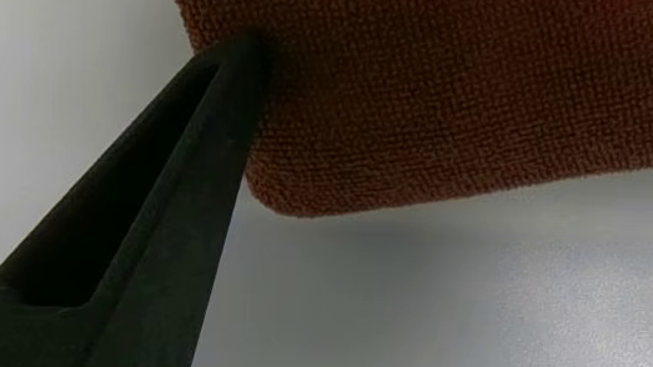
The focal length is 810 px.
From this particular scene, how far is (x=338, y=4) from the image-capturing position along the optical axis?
0.12 meters

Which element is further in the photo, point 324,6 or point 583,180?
point 583,180

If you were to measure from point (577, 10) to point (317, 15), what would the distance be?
0.128 ft

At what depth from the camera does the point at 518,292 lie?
17.4 cm

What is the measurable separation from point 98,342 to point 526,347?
0.12 metres

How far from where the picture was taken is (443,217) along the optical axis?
0.18 meters

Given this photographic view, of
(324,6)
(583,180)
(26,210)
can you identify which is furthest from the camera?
(26,210)

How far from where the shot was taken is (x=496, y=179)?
0.456 feet

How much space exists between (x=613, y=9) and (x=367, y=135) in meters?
0.04

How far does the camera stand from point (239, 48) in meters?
0.12

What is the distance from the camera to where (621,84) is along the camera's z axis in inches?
4.89

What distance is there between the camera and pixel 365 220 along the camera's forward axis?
0.18 meters

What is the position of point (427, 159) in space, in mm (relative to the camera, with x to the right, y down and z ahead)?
(16, -4, 131)

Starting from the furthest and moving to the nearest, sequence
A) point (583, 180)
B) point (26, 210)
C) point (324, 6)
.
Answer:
1. point (26, 210)
2. point (583, 180)
3. point (324, 6)

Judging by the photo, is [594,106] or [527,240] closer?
[594,106]

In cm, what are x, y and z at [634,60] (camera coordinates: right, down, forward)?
(4.9, -1.9, 12.2)

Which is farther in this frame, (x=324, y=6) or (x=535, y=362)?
(x=535, y=362)

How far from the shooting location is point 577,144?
0.13 m

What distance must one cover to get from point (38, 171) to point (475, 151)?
10.4 centimetres

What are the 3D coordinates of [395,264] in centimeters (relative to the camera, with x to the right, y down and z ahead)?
(1.5, 1.7, 17.9)

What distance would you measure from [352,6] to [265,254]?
80 millimetres

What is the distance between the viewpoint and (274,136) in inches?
5.09

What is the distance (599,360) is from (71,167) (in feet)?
0.40
